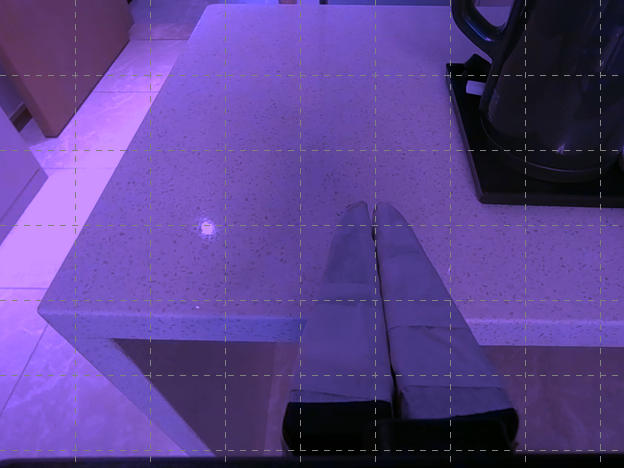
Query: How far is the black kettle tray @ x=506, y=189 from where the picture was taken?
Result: about 38.6 centimetres
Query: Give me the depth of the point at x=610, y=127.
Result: about 35.2 centimetres
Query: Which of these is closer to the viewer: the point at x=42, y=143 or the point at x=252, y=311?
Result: the point at x=252, y=311
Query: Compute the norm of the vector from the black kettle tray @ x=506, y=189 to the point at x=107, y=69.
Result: about 242.2 centimetres
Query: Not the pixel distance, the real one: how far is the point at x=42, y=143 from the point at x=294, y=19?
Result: about 180.5 centimetres
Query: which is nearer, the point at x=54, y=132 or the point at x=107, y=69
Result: the point at x=54, y=132
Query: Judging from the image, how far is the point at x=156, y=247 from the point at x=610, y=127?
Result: about 40.6 centimetres
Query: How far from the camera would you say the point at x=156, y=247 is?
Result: about 36.8 centimetres
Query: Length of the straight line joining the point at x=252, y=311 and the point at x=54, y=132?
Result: about 205.6 centimetres
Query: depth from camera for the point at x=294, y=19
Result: about 66.9 centimetres
